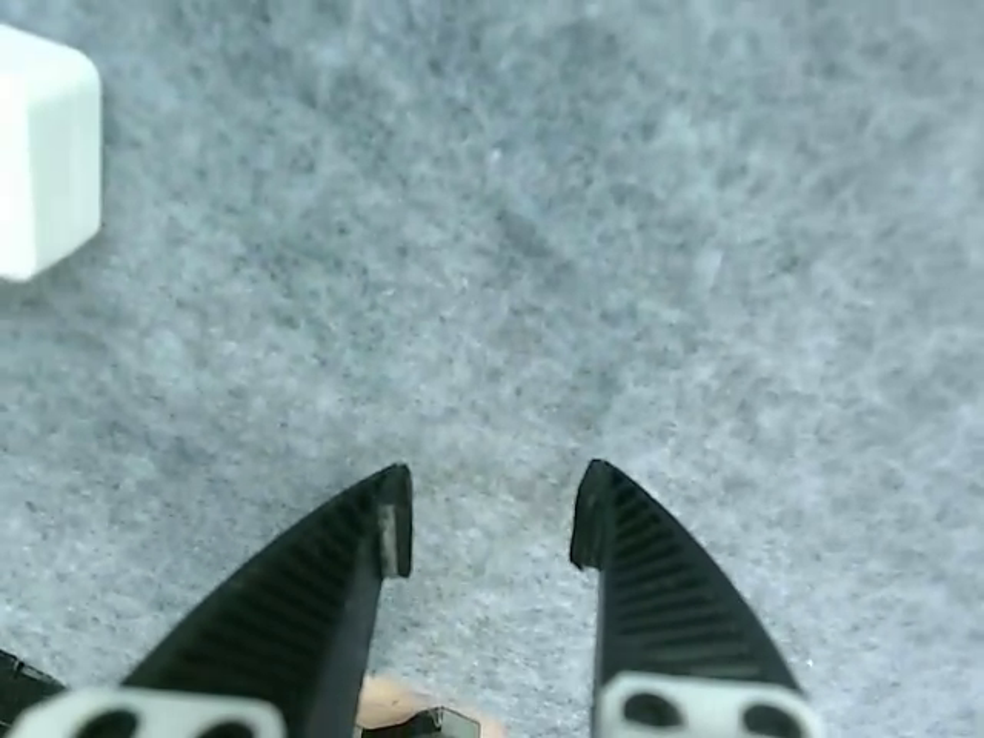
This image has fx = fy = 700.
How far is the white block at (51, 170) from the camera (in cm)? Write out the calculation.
True size ≈ 3.2 cm
Edges: (51, 40), (51, 265)
Apparent size = 265 - 40 = 225 px
Distance = focal length × true size / apparent size = 700 × 3.2 / 225 = 10.0 cm
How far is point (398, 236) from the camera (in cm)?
11.5
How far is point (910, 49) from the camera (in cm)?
9.9
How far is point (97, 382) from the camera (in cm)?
13.4
